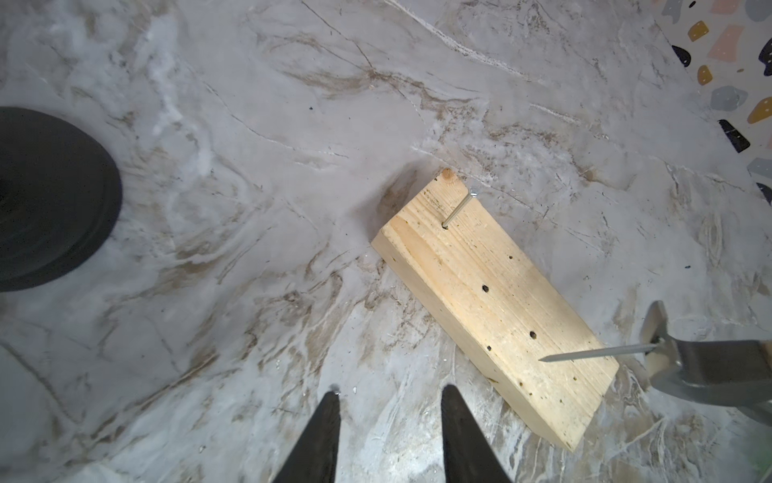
required lateral move for the block: right
the block approach depth from the jaw tips: 3.6 inches
